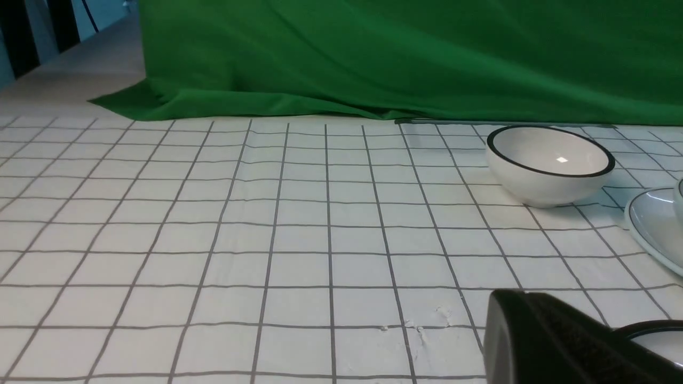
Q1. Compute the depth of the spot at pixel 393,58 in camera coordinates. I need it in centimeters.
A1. 61.1 cm

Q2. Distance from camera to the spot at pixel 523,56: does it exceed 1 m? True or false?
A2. false

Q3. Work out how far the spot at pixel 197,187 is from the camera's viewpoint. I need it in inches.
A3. 18.1 in

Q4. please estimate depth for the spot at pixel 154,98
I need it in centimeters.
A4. 61.5 cm

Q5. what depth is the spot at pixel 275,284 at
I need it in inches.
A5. 13.8 in

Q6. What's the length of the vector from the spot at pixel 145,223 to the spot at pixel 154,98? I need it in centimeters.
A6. 26.7 cm

